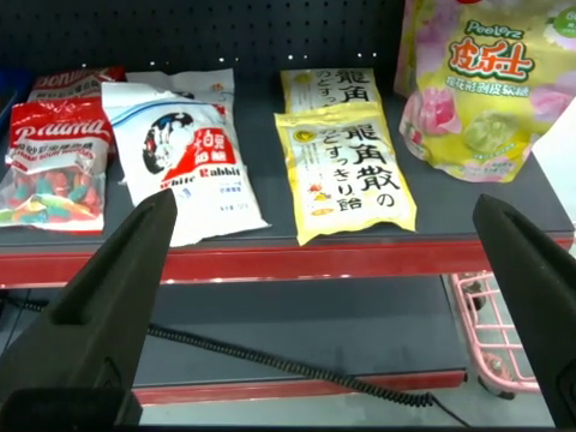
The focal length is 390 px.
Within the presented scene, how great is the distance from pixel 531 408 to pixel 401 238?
0.466 metres

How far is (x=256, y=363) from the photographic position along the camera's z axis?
0.582 m

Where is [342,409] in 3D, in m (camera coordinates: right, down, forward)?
(0.080, 0.288, 0.582)

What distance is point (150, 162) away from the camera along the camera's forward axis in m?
0.358

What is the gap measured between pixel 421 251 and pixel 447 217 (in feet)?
0.142

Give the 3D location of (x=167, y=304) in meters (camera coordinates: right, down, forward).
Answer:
(-0.197, 0.144, 0.646)

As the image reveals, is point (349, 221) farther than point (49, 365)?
Yes

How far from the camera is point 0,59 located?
0.469 metres

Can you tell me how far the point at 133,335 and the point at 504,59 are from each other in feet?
1.124

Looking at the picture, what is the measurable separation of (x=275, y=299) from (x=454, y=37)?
457mm

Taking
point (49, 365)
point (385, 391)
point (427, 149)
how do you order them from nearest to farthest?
point (49, 365) < point (427, 149) < point (385, 391)

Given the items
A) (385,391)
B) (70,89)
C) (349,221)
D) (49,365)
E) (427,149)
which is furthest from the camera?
(385,391)

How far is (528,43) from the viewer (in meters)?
0.302

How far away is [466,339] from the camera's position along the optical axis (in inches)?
24.05

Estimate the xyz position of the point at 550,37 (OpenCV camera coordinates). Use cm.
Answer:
(19.9, -13.5, 29.7)

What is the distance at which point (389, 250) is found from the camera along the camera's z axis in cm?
34.8

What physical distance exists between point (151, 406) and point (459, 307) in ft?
1.649

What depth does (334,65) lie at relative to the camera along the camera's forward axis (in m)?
0.484

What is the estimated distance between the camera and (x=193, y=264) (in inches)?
13.36

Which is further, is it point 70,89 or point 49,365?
point 70,89

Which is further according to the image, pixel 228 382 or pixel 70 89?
pixel 228 382

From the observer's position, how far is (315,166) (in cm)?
37.5

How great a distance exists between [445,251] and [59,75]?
471mm
